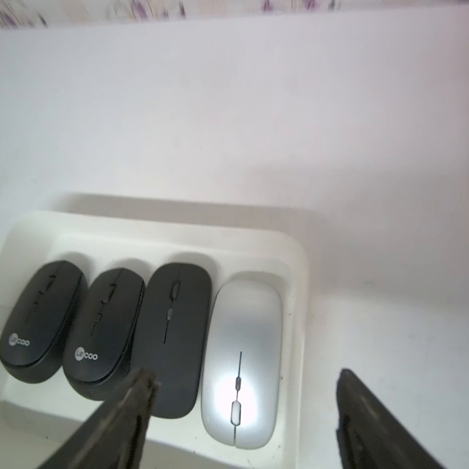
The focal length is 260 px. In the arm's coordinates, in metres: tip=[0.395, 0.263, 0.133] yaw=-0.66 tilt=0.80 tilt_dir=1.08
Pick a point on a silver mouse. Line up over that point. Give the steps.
Silver mouse: at (242, 365)
Going straight down, the gripper lands at: (262, 354)
Offset right in the image ~ -0.014 m
Offset up in the image ~ -0.007 m
Image right, in the arm's axes = (cos(yaw), sin(yaw)) = (cos(-0.66), sin(-0.66)) = (0.790, -0.613)
Image up, in the arm's axes = (-sin(yaw), cos(yaw)) = (0.613, 0.790)
Move = offset right * image right + offset up * image up = -0.014 * (0.790, -0.613) + (-0.007) * (0.613, 0.790) = (-0.015, 0.003) m
Goal = tip + move = (0.395, 0.263) + (-0.015, 0.003) = (0.380, 0.266) m
Distance to move = sqrt((-0.015)**2 + 0.003**2) = 0.015 m
Lined up to begin with (within 0.02 m)? 0.015 < 0.02, so yes
